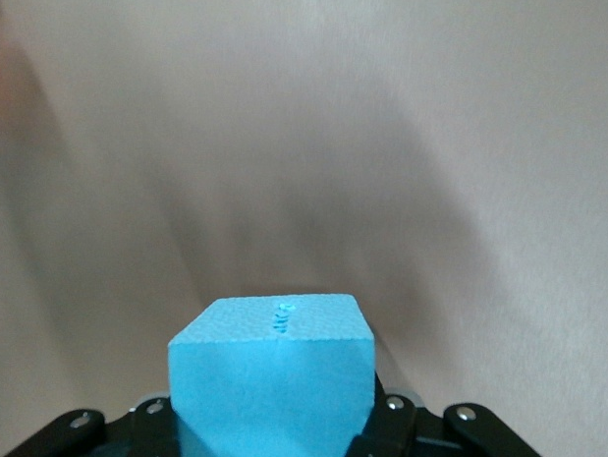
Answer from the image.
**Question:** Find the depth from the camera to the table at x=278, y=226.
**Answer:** 20 centimetres

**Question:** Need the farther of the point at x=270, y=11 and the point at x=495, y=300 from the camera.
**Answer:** the point at x=270, y=11

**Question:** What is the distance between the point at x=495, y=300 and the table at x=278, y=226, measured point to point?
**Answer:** 11 centimetres

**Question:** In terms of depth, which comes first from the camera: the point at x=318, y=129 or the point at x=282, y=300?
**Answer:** the point at x=282, y=300

